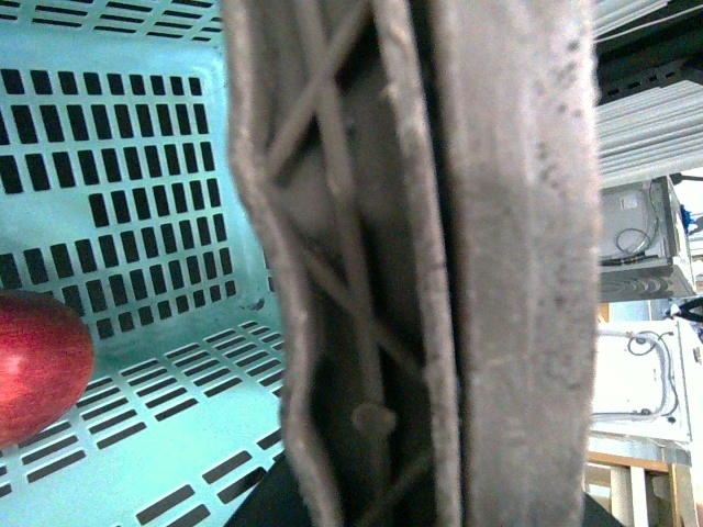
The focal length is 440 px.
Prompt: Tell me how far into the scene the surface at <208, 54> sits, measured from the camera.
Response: about 11.8 in

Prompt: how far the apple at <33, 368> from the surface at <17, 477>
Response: about 2.4 in

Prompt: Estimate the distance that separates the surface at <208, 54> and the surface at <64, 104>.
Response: about 3.9 in

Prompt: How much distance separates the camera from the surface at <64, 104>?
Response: about 9.8 in

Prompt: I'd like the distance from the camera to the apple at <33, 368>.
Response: about 7.2 in

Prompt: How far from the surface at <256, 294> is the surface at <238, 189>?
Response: about 11.3 in

